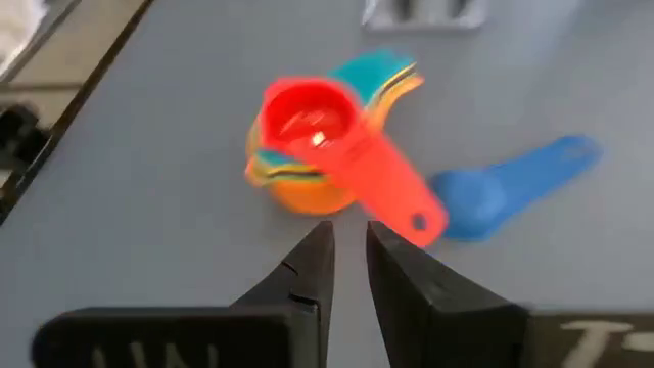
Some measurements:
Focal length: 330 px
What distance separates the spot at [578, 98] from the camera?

The camera is 29.0 cm from the spot at [578, 98].

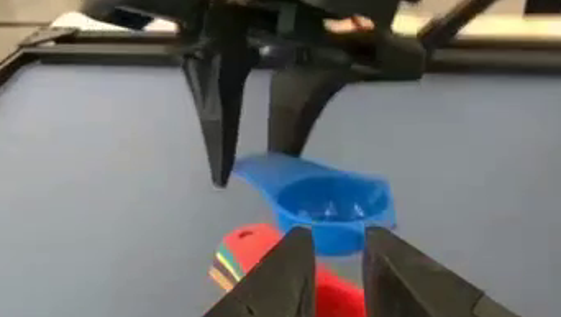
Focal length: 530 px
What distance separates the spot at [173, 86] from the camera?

The camera is 63.6 cm from the spot at [173, 86].

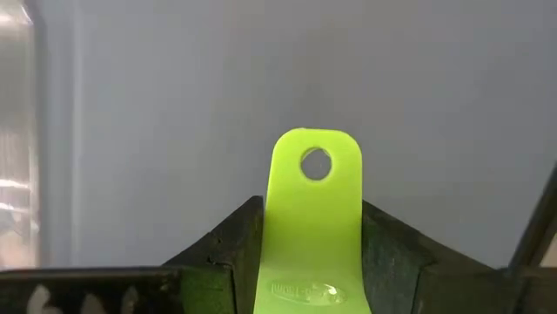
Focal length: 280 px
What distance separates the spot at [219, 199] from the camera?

The camera is 17.6 cm from the spot at [219, 199].

